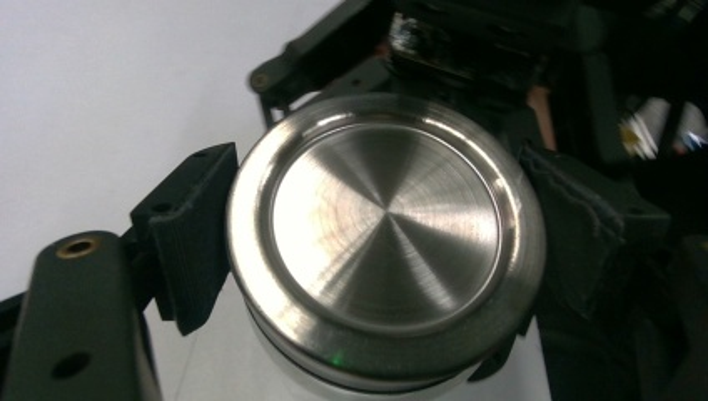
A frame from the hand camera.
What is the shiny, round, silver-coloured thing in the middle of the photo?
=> It looks like the lid of a container.
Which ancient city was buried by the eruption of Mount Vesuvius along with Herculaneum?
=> Pompeii
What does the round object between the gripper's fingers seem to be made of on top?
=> Its top seems to be made of brushed metal, such as stainless steel.
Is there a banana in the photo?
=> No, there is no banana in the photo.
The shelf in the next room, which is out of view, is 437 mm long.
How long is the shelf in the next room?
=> 437 mm
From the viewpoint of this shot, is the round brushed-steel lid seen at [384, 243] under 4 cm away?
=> Nope.
